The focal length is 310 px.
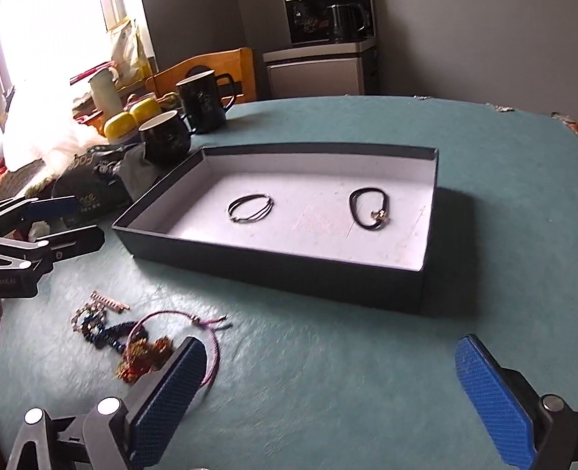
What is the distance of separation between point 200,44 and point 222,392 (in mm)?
1434

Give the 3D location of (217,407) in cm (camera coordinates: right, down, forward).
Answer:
(-4.6, 10.2, 16.3)

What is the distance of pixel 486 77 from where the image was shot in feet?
3.41

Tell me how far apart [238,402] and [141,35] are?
4.148ft

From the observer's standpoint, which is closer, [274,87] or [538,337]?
[538,337]

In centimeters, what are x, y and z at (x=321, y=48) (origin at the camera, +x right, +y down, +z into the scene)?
(10.1, -70.0, 100.5)

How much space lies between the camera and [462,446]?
111mm

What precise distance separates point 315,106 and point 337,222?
38.4 cm

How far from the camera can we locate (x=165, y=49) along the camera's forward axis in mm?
1023

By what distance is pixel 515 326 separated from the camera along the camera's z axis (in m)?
0.15

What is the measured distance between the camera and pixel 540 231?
8.20 inches

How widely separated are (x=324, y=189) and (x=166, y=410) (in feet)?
0.89

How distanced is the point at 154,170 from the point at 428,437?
19.17 inches

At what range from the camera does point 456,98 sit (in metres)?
1.18

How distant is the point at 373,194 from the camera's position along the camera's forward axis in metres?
0.29

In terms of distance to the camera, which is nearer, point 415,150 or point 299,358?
point 299,358

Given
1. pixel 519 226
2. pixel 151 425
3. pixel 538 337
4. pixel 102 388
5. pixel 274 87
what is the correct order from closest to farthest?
pixel 151 425 < pixel 538 337 < pixel 102 388 < pixel 519 226 < pixel 274 87

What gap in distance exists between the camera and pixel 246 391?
6.62 inches

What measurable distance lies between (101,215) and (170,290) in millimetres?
234

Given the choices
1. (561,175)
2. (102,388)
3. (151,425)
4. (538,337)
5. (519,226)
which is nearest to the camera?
(151,425)

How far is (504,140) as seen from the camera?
34.8 centimetres

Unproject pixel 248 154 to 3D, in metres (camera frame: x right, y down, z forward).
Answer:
(-0.050, -0.098, 0.368)
